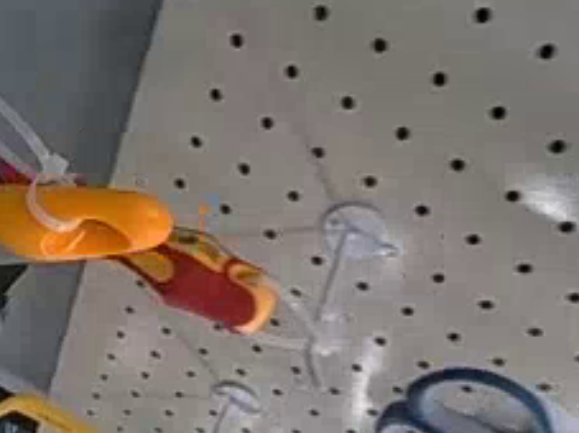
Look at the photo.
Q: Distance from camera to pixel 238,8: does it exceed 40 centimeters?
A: no
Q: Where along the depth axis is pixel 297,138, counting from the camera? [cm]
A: approximately 27.2 centimeters
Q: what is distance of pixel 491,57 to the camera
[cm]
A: approximately 23.2 centimeters
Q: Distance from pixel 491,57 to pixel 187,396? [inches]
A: approximately 12.0 inches
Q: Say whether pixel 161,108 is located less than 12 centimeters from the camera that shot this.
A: no
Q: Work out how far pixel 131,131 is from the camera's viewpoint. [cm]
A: approximately 29.5 centimeters
